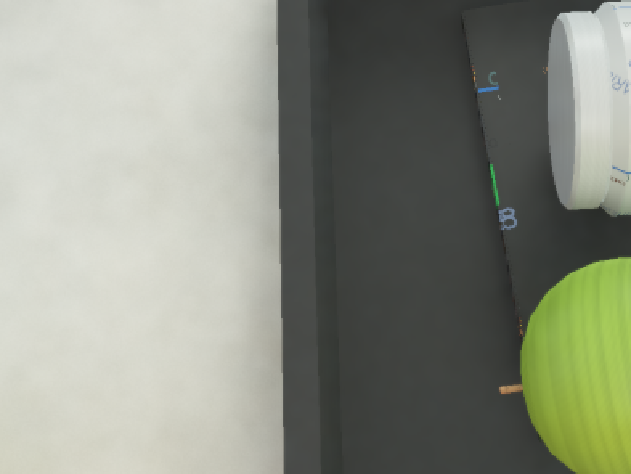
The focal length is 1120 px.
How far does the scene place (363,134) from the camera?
53.6cm

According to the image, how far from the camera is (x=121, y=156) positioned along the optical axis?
0.554 meters

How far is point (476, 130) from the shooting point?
0.529 metres

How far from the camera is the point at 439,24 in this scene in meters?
0.553

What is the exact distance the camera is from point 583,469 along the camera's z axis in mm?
372

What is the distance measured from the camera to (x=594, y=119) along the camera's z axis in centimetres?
41.8
